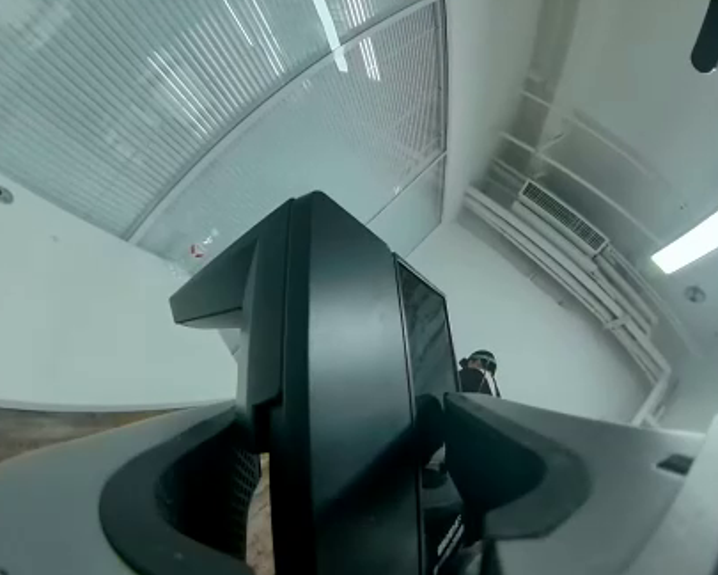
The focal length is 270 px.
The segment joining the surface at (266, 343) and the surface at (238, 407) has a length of 2.8 cm.
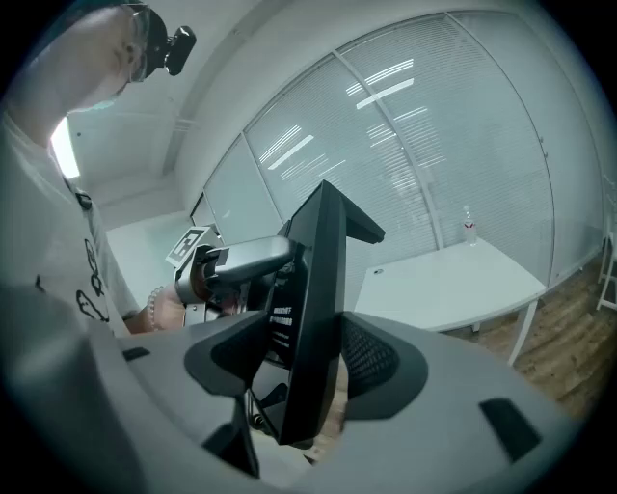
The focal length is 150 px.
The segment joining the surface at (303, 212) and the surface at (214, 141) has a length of 207.3 cm.
